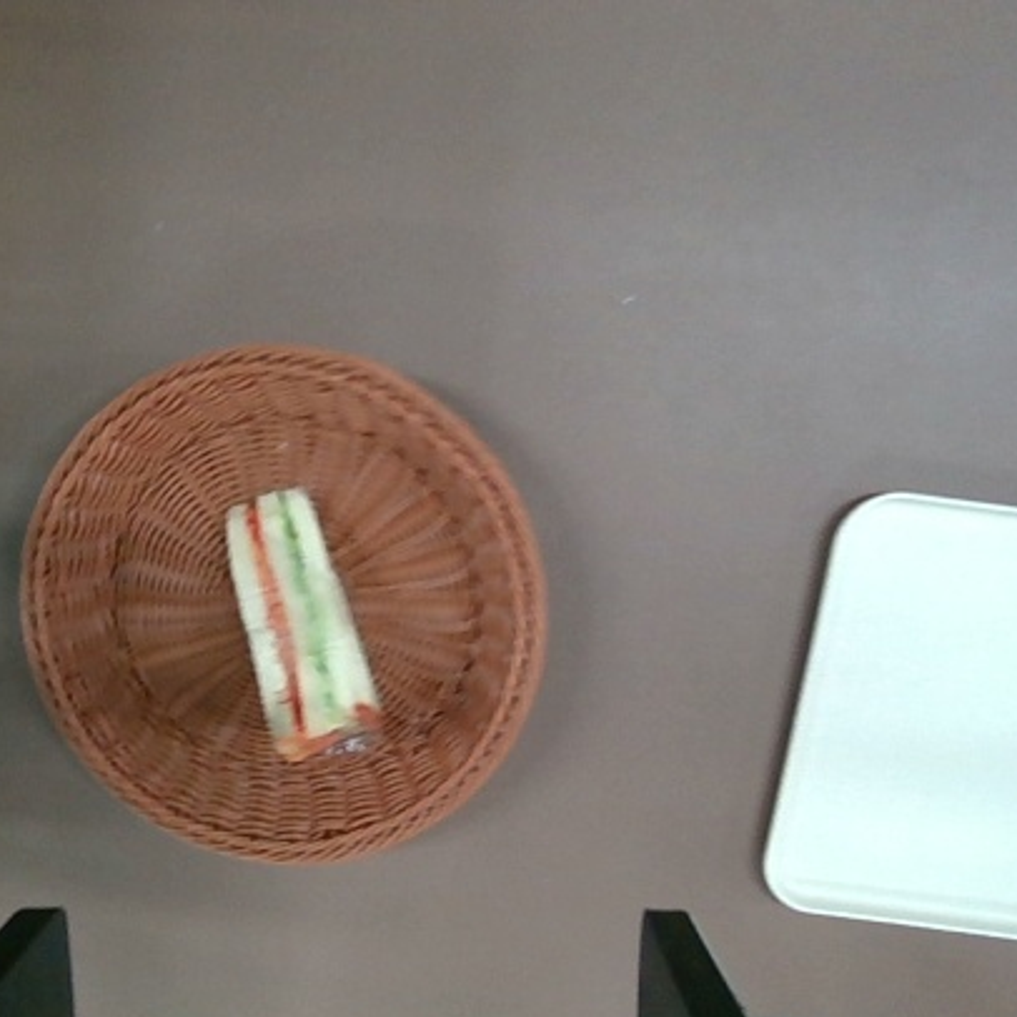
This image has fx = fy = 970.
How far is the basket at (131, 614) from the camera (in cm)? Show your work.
True span ≈ 29.1 cm
Opposite edges: (23, 603), (544, 603)
Apparent span = 544 - 23 = 521 px
Depth = focal length × true span / apparent span = 970 × 29.1 / 521 = 54.2 cm
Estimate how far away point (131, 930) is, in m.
0.646
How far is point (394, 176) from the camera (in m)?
0.532
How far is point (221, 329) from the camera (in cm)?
55.5
